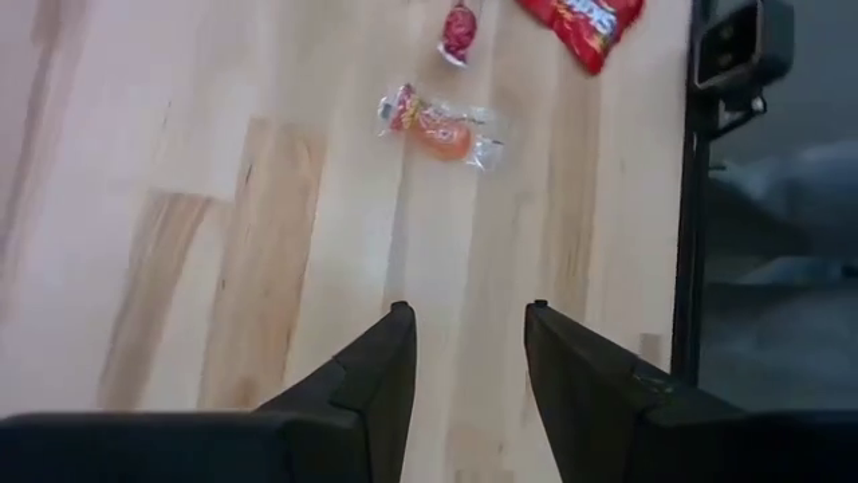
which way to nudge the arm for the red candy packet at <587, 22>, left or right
right
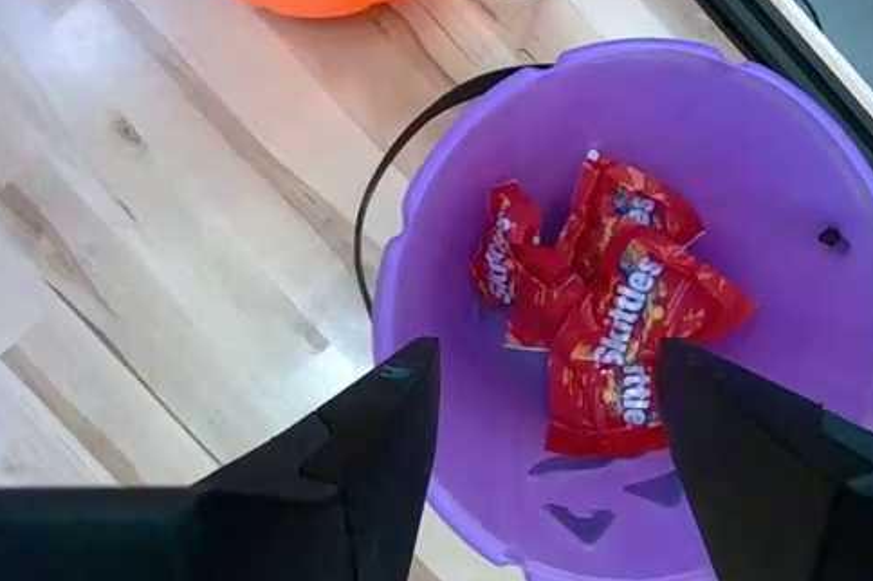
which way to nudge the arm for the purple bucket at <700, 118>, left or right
right
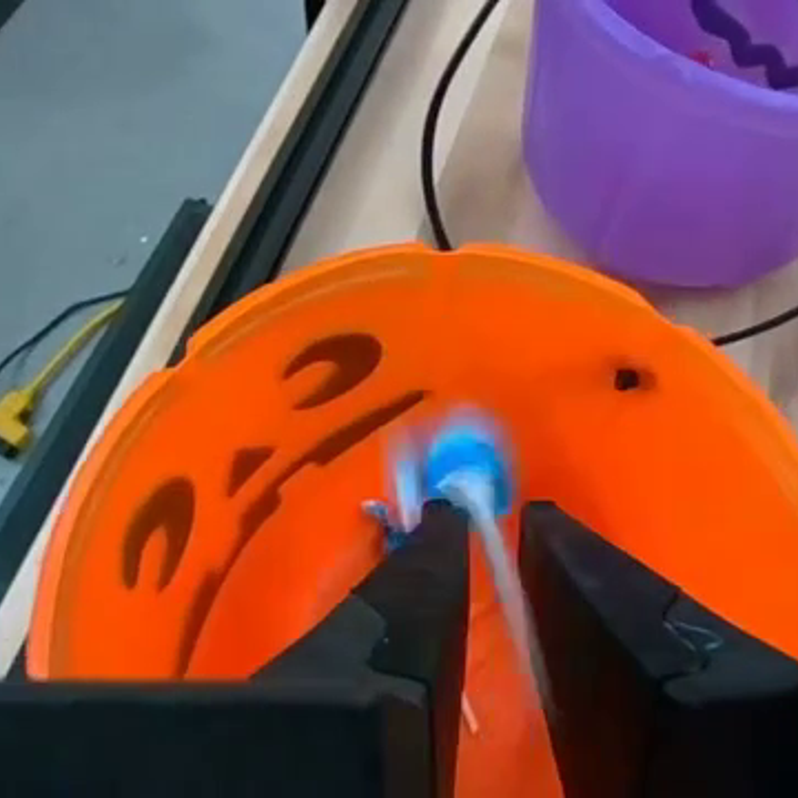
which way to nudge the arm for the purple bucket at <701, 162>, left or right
right
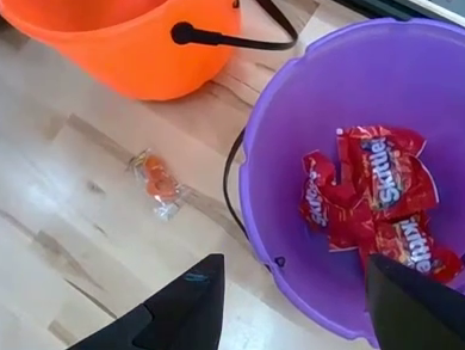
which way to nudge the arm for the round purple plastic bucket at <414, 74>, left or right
right
